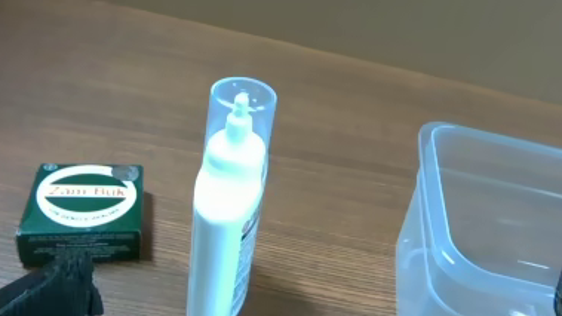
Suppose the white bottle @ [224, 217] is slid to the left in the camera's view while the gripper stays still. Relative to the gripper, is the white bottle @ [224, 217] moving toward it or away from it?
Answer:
away from it
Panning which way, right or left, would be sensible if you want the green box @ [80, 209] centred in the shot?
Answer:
left
